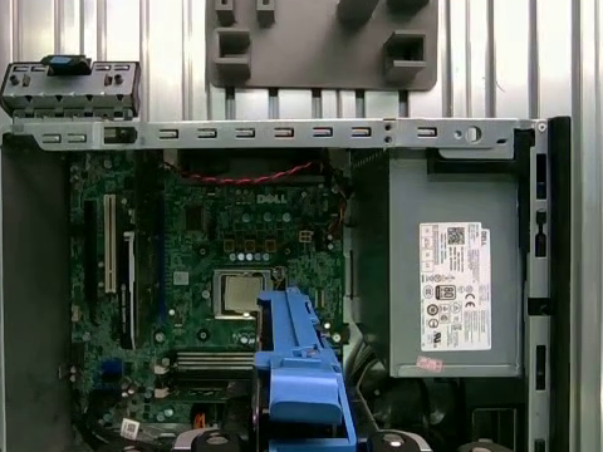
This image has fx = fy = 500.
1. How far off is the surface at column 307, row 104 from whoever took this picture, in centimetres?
The camera is 45.1 cm from the surface at column 307, row 104.
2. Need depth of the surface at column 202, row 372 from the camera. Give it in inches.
I'd estimate 17.0 in.
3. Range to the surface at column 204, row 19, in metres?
It's about 0.442 m away.
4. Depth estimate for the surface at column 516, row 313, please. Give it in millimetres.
309 mm or so.
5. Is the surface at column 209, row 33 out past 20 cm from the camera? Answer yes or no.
Yes.
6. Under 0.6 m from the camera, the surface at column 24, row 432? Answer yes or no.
Yes.
